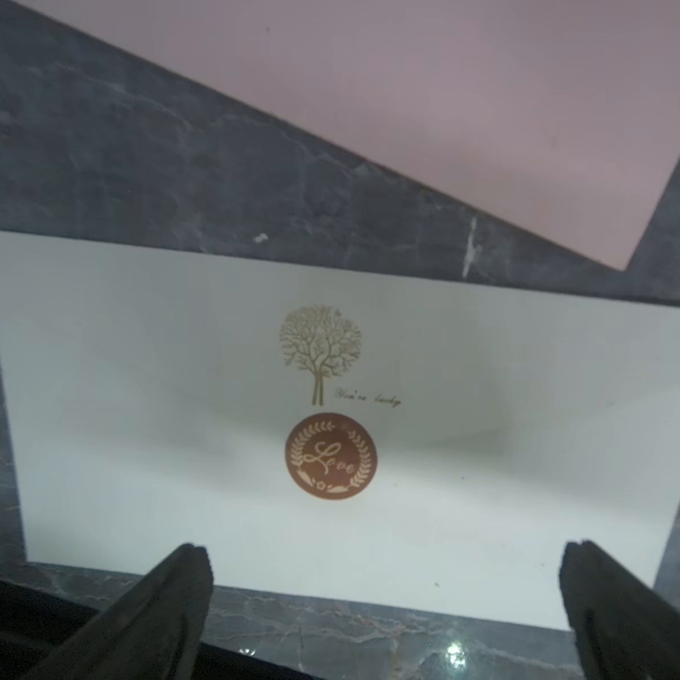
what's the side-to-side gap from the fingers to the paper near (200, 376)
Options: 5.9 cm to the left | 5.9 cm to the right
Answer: 5.9 cm to the left
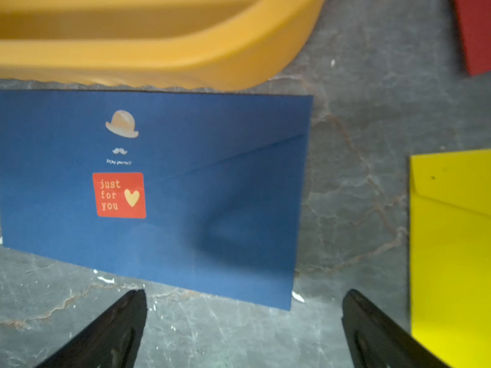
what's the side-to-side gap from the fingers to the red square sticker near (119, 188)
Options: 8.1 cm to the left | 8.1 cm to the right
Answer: 8.1 cm to the left
